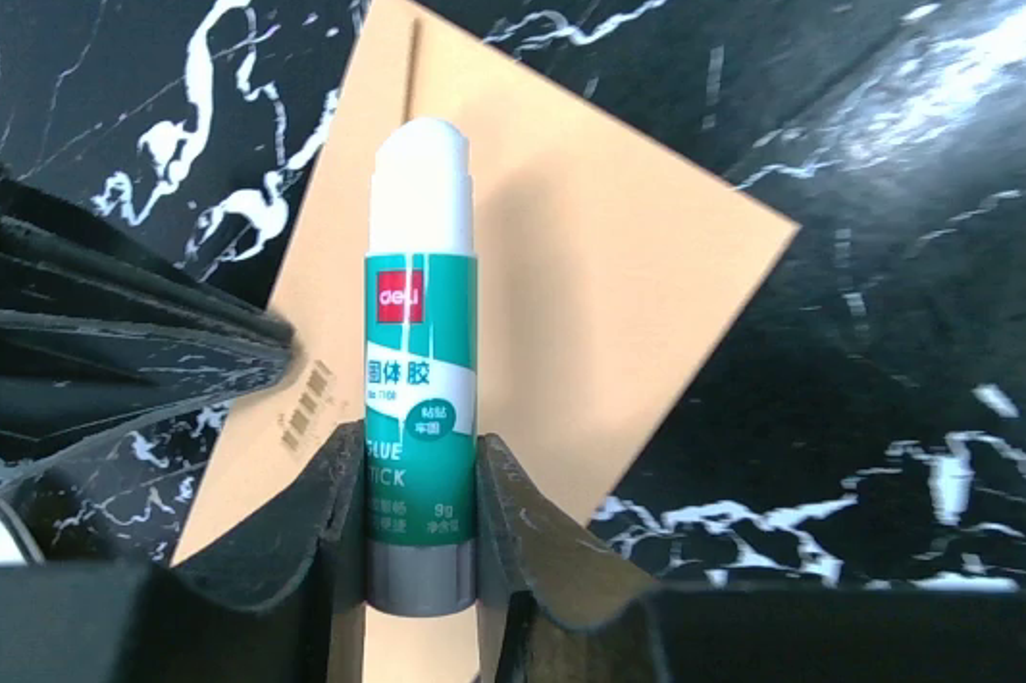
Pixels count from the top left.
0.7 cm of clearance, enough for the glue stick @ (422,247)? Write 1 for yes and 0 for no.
0

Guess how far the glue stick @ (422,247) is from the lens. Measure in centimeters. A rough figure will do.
12 cm, roughly.

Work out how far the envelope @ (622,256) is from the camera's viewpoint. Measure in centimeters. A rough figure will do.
It's roughly 16 cm from the lens.

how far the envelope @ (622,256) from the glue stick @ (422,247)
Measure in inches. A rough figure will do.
Best guess: 2 in.

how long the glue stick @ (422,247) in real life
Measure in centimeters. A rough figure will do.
Probably 8 cm.

